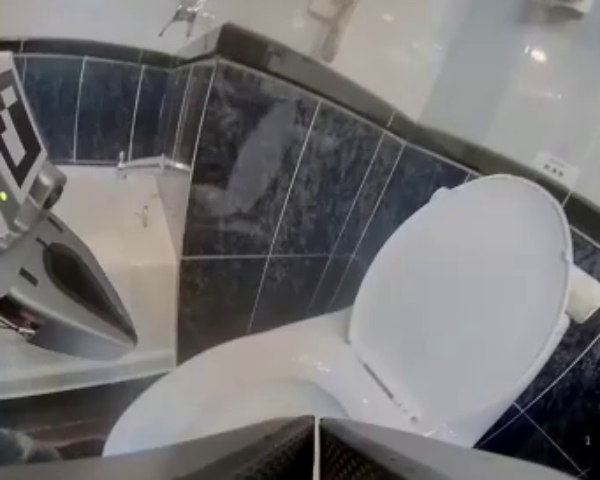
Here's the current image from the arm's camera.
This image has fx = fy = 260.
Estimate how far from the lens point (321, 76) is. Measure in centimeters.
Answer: The camera is 53.4 centimeters from point (321, 76).
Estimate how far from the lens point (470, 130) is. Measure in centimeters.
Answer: The camera is 60.3 centimeters from point (470, 130).
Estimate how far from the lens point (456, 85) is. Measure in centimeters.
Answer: The camera is 63.0 centimeters from point (456, 85).
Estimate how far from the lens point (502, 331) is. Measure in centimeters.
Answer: The camera is 34.0 centimeters from point (502, 331).
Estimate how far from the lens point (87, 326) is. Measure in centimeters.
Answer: The camera is 13.7 centimeters from point (87, 326).
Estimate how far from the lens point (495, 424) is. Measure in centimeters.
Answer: The camera is 47.2 centimeters from point (495, 424).
